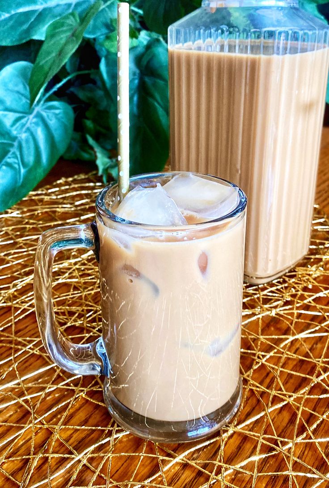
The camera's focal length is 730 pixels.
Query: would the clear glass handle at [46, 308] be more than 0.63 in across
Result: Yes
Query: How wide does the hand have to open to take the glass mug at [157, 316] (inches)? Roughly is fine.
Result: 4
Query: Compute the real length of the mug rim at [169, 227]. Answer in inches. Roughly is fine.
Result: 3
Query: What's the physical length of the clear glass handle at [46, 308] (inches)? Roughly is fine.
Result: 3
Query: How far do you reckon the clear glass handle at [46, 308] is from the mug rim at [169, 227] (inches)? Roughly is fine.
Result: 4
